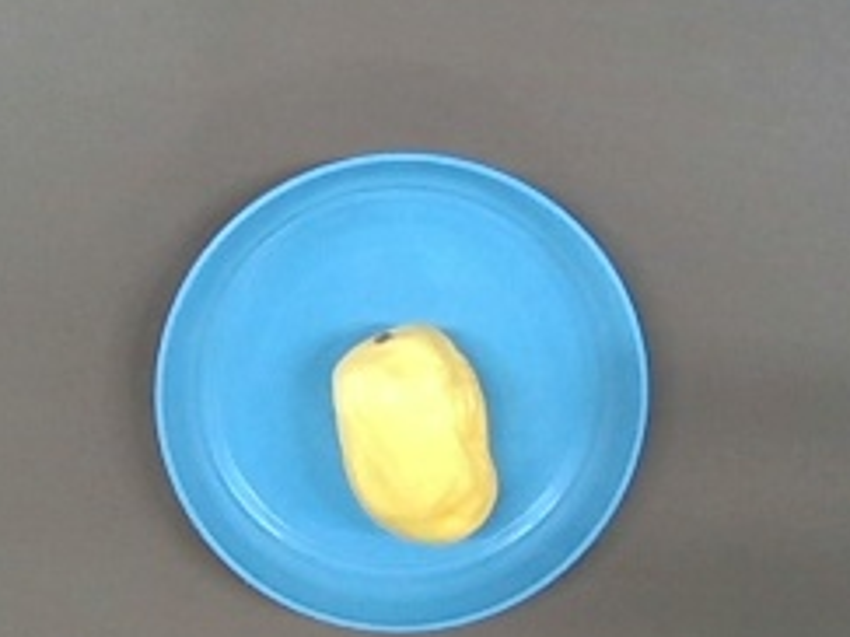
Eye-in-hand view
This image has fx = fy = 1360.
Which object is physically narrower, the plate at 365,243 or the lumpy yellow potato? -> The lumpy yellow potato
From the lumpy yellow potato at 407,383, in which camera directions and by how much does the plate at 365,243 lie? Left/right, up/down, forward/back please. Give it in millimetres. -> Left by 16 millimetres; up by 56 millimetres; forward by 26 millimetres
